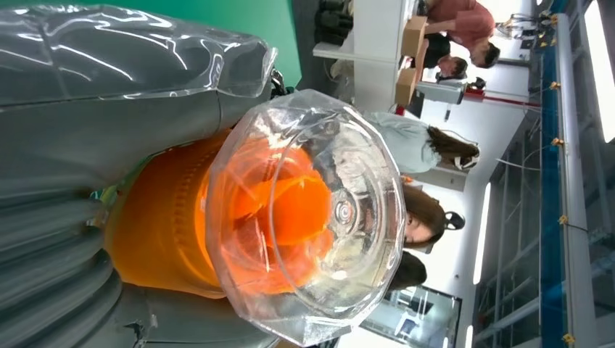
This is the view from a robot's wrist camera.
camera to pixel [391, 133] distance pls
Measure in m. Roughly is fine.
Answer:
2.16
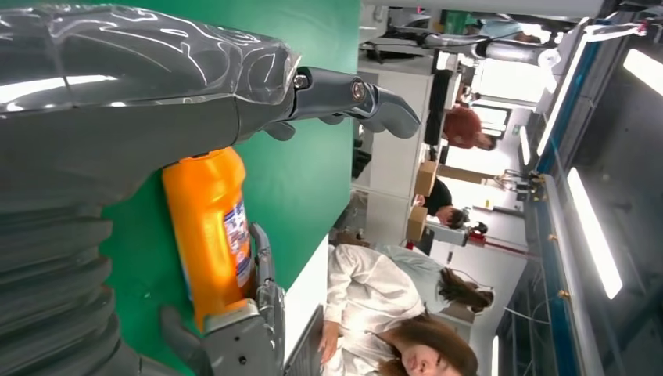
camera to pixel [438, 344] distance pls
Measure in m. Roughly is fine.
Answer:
1.06
